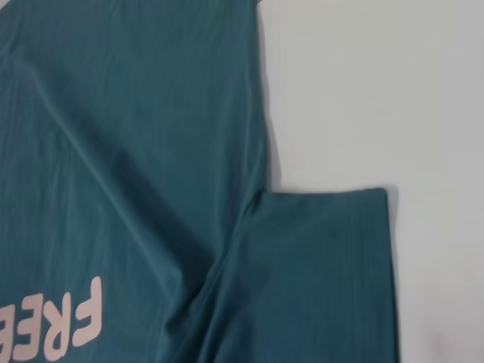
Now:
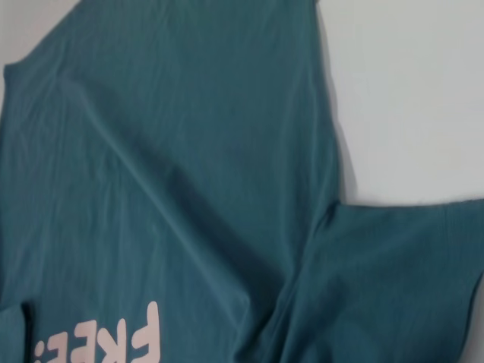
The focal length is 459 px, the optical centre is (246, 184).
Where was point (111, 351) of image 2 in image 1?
[56, 322]
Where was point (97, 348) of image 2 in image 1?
[43, 320]
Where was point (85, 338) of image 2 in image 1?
[32, 310]
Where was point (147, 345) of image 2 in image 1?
[89, 316]
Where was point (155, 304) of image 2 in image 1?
[98, 279]
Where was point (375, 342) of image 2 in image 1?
[286, 311]
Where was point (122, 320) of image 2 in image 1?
[67, 293]
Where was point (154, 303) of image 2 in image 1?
[98, 278]
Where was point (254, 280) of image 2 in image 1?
[188, 258]
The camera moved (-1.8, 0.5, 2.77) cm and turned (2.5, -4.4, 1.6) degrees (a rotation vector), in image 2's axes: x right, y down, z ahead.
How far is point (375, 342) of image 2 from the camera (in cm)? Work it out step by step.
Match in image 1: (286, 311)
Lens distortion: small
Without the rotation = (286, 311) rotated by (-2.5, 4.4, -1.6) degrees = (327, 333)
Shift in x = 327 - 375 = -48 px
Pixels from centre = 327 - 246 = 81 px
Depth = (focal length * move right - pixels from centre * move ahead) / shift = (459 * (-1.8) - 81 * 2.77) / (-48) = (-826.2 - 224.37) / (-48) = -1050.57 / (-48) = 21.9 cm
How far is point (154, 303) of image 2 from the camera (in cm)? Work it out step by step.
Match in image 1: (98, 278)
Lens distortion: small
Without the rotation = (98, 278) rotated by (-2.5, 4.4, -1.6) degrees = (138, 300)
Shift in x = 138 - 154 = -16 px
Pixels from centre = 138 - 246 = -108 px
Depth = (focal length * move right - pixels from centre * move ahead) / shift = (459 * (-1.8) - (-108) * 2.77) / (-16) = (-826.2 - (-299.16)) / (-16) = -527.04 / (-16) = 32.9 cm
